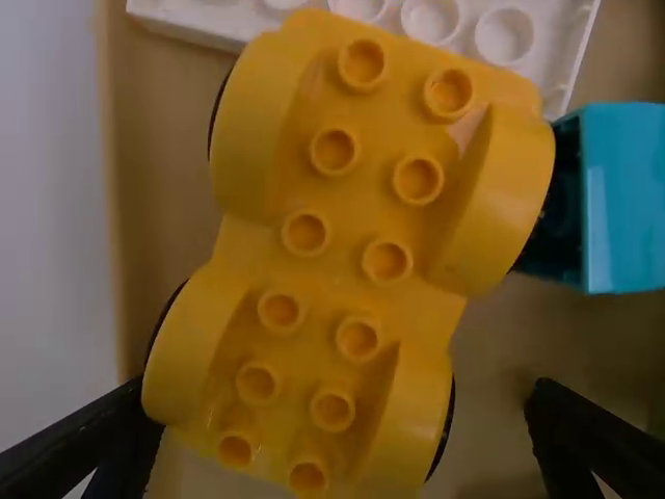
If the gripper were to line up with the teal block seen at x=624, y=198, would it shift left or right? Right.
how should u move the fingers to reach the white plate seen at x=427, y=23 (side, height, depth) Right 1.8 centimetres, up 7.9 centimetres, forward 3.0 centimetres.
Tell me whether the hand should shift up or down, as the wrist camera sees it, to point at the teal block seen at x=624, y=198. Up.
